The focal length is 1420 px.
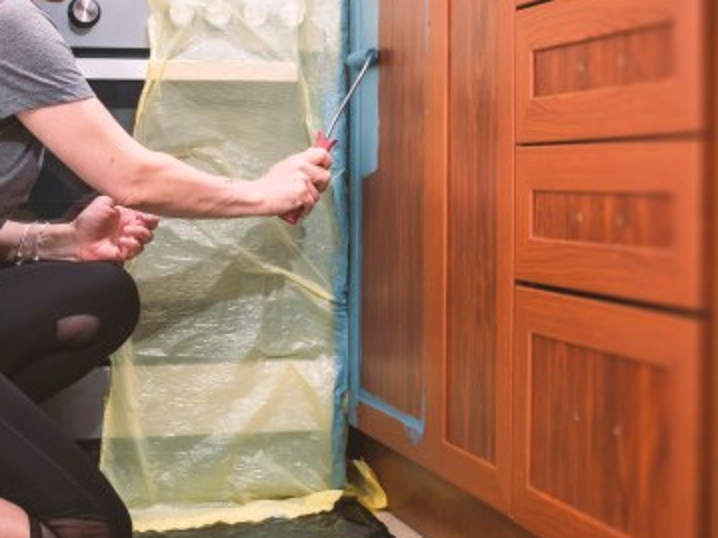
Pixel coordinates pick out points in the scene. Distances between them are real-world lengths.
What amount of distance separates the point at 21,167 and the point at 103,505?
15.1 inches

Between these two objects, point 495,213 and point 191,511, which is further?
point 191,511

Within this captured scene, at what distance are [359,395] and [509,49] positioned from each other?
699 millimetres

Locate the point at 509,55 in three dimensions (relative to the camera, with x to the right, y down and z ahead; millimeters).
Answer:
(140, -200, 1320)

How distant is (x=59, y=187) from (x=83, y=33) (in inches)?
8.3

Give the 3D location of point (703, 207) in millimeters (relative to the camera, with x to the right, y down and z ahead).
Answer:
(169, -30, 688)

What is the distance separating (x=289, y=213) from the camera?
1.66m

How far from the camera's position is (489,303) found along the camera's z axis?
55.2 inches

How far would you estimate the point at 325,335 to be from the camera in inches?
74.9

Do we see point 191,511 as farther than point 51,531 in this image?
Yes

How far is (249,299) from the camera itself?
1.88 metres

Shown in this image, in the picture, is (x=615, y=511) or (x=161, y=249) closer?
(x=615, y=511)

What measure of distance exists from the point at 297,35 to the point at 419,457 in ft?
1.91

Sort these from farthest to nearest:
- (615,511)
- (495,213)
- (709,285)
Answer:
(495,213), (615,511), (709,285)

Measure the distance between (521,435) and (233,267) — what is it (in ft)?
2.14

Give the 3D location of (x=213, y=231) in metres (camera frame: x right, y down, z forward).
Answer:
(-0.19, -0.05, 1.85)

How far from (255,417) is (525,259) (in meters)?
0.67

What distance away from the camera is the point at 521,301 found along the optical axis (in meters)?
1.31

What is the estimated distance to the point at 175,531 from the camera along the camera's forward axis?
176 cm

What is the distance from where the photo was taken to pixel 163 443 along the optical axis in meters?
1.85

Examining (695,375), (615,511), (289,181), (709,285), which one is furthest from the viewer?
(289,181)

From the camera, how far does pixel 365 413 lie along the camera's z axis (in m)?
1.87

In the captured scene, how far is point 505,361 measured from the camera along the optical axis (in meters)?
1.36
